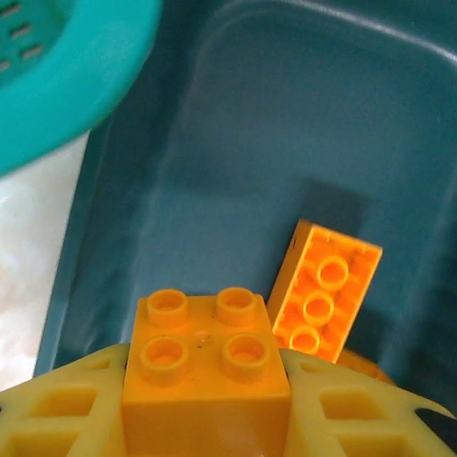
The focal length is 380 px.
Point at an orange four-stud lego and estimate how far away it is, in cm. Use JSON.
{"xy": [206, 353], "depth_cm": 7.7}
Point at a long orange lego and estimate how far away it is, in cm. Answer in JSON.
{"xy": [325, 290], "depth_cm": 15.5}
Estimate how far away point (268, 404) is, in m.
0.068
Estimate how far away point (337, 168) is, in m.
0.170
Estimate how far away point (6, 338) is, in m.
0.180
